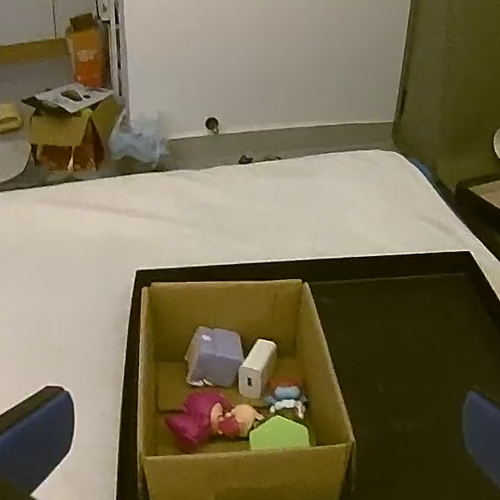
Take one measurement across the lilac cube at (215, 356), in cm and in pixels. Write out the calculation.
Actual size ≈ 5.4 cm
Opposite edges: (185, 355), (243, 357)
Size in the image = √((243 - 185)² + (357 - 355)²) = 58 px
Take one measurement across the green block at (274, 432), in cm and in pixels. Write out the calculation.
Actual size ≈ 4.6 cm
Opposite edges: (250, 432), (308, 432)
Size in the image = 308 - 250 = 58 px
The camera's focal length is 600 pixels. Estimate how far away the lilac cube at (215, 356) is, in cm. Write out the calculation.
Distance from the camera = focal length × actual size / size in the image = 600 × 5.4 / 58 = 55.9 cm
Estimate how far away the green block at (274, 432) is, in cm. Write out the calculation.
Distance from the camera = focal length × actual size / size in the image = 600 × 4.6 / 58 = 47.6 cm
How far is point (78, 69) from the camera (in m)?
2.255
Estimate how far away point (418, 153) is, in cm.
189.7
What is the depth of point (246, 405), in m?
0.513
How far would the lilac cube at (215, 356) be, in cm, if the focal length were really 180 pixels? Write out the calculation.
Distance from the camera = focal length × actual size / size in the image = 180 × 5.4 / 58 = 16.8 cm
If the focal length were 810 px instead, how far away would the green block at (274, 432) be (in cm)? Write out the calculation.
Distance from the camera = focal length × actual size / size in the image = 810 × 4.6 / 58 = 64.2 cm
